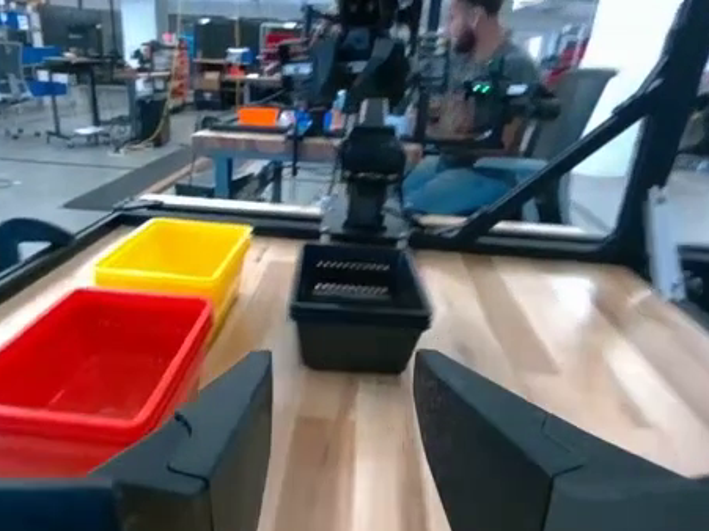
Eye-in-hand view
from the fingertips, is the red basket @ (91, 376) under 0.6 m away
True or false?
true
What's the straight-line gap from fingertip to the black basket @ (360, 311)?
approximately 29.4 cm
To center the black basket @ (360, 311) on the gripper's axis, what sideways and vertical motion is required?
right by 3.3 cm, down by 9.9 cm
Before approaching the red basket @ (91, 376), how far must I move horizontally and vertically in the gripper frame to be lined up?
left by 17.2 cm, down by 14.0 cm
